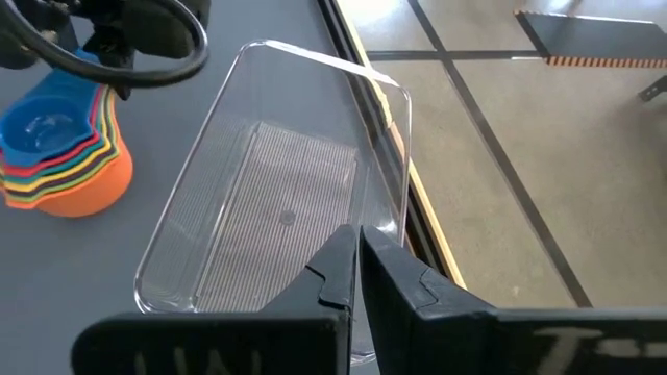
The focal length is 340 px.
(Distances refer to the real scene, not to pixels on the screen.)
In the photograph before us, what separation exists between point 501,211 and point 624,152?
0.90 m

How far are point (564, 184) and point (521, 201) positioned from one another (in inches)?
10.76

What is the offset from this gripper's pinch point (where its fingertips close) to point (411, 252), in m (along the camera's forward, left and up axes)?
(0.219, -0.065, -0.047)

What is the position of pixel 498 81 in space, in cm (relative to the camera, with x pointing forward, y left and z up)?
(171.5, -84.7, 53.1)

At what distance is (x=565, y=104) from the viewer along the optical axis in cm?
175.2

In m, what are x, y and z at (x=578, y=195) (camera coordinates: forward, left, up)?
(1.481, -1.089, -0.043)

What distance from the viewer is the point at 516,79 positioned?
175.6 cm

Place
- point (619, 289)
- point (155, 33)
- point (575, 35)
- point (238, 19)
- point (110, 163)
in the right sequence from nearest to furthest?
1. point (155, 33)
2. point (110, 163)
3. point (238, 19)
4. point (619, 289)
5. point (575, 35)

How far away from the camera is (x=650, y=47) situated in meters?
2.22

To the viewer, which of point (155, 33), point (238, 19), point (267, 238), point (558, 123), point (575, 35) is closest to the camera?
point (155, 33)

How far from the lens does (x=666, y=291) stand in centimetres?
134.8

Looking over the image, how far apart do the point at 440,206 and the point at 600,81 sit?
4.803 feet

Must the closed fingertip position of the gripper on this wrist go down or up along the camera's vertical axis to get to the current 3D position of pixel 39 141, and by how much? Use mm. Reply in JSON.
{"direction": "up", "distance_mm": 49}

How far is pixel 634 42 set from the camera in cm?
221.0

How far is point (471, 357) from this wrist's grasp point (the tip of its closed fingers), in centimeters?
7.0

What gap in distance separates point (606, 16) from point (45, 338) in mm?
3187

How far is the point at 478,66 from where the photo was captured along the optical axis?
1743 millimetres

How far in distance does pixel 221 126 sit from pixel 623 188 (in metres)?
1.91

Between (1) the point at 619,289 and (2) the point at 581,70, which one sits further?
(2) the point at 581,70

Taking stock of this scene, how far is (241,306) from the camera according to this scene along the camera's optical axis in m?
0.27

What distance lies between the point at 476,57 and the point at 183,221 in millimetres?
1871

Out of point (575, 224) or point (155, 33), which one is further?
point (575, 224)

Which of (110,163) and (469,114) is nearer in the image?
(110,163)

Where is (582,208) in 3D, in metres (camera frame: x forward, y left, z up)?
(1.451, -1.081, -0.101)

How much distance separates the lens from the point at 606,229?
142.4 cm

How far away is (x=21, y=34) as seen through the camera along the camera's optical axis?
0.542ft

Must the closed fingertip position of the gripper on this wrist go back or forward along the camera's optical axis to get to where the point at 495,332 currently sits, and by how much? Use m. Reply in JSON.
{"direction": "back", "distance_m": 0.075}
